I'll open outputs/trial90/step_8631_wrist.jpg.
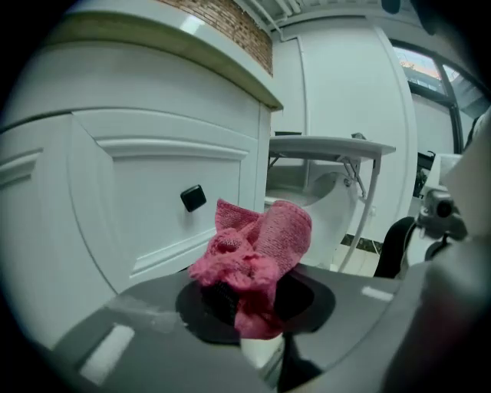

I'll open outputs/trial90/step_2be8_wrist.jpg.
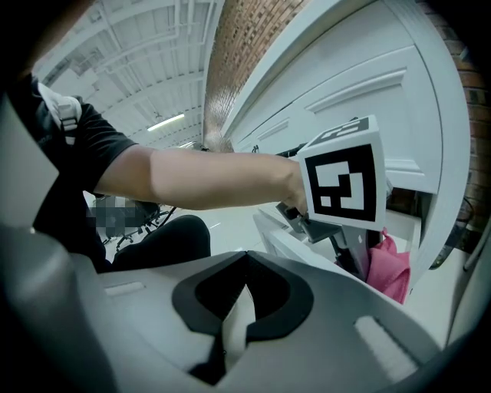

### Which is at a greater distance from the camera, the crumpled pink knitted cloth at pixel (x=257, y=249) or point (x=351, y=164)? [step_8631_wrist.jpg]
point (x=351, y=164)

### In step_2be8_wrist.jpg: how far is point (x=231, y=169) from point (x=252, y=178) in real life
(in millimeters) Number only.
29

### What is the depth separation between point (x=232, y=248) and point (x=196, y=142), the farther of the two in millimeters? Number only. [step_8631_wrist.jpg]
69

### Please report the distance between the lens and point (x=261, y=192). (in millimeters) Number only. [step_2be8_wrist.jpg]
145

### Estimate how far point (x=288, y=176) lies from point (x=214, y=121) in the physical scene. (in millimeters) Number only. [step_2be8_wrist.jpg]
3384

